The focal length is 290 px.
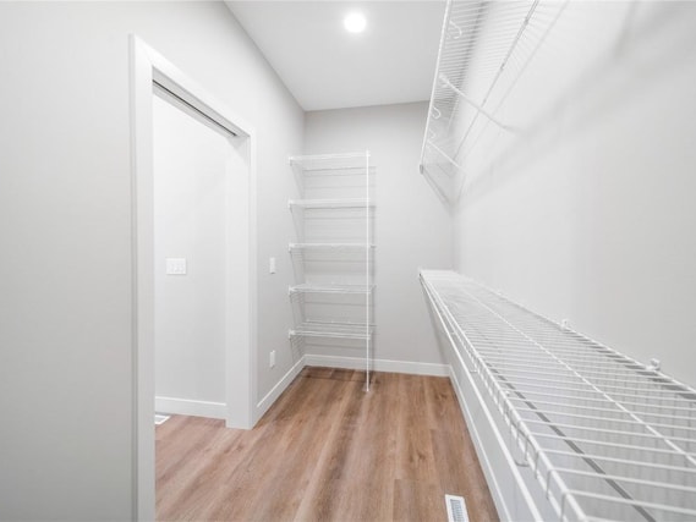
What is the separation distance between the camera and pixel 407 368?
8.95 feet

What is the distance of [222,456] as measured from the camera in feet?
5.60

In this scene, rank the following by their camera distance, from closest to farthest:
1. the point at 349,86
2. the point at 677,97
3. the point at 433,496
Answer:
1. the point at 677,97
2. the point at 433,496
3. the point at 349,86

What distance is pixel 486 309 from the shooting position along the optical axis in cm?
103

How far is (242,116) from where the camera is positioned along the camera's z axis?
1.87m

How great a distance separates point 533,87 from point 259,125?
173 centimetres

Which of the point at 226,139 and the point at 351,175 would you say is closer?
the point at 226,139

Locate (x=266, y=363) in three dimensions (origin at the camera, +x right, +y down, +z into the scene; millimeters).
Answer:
(-594, 755, 2187)

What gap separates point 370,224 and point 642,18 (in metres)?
2.28

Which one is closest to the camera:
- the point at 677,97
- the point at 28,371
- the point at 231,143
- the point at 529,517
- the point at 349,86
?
the point at 677,97

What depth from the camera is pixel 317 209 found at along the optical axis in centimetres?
286

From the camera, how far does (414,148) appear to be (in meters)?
2.67

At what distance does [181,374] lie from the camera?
7.16 ft

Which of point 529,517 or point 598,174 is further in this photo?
point 529,517

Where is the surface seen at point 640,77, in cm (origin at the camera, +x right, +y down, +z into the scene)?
(54, -34, 52)

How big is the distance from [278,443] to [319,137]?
8.32 feet

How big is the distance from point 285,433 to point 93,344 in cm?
130

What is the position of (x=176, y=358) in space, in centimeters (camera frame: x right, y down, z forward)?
(-124, 71, 219)

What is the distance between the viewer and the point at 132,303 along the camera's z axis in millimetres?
1111

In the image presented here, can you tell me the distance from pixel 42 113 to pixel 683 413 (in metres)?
1.58

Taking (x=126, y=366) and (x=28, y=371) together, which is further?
(x=126, y=366)

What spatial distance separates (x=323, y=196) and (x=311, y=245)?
0.52 metres

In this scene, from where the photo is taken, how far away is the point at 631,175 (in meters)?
0.54
